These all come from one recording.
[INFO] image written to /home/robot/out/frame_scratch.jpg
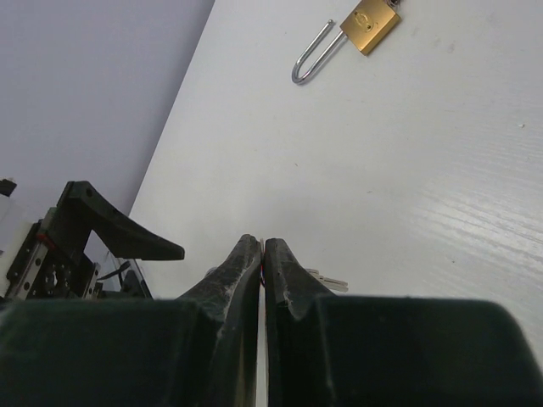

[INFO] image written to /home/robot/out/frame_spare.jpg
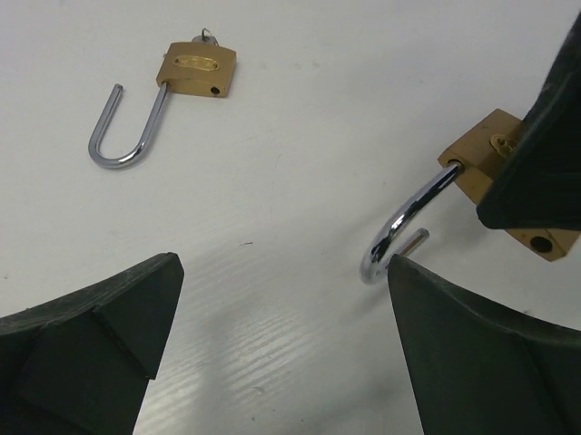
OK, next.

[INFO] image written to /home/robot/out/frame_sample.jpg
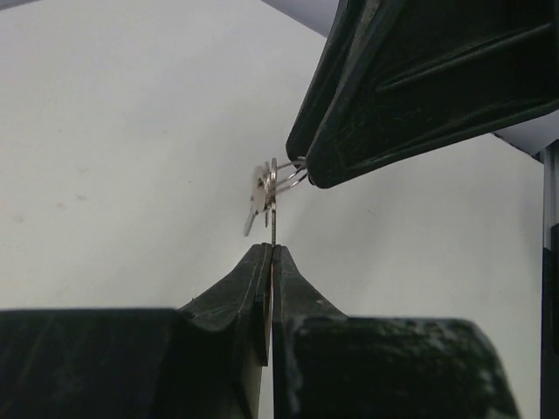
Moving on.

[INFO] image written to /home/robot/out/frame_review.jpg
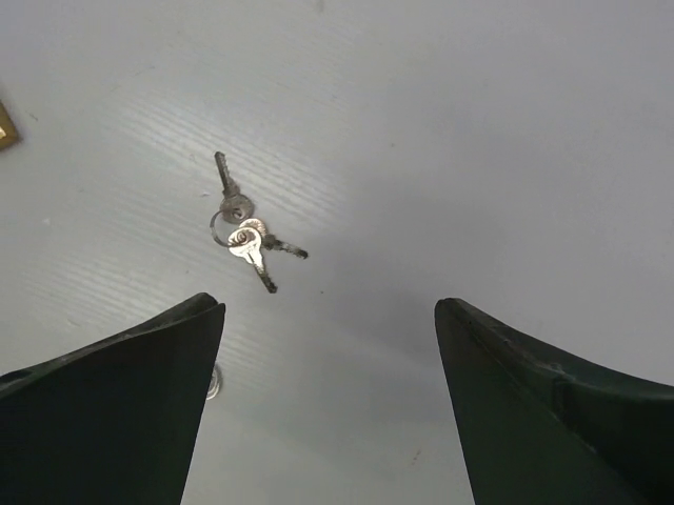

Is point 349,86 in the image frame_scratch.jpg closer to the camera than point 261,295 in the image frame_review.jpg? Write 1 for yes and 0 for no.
0

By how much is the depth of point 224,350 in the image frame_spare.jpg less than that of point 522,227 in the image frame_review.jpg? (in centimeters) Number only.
5.6

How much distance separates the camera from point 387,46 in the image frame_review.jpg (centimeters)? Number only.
25.0

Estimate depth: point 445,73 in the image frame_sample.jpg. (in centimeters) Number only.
10.3

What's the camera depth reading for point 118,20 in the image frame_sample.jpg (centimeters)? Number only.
44.7

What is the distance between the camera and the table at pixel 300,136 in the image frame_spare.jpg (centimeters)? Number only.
27.7

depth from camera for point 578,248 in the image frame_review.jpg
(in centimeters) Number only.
26.2

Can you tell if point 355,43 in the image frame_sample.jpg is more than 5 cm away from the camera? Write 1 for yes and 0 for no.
1

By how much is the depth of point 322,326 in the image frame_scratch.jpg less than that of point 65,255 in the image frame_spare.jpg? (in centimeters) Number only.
19.6

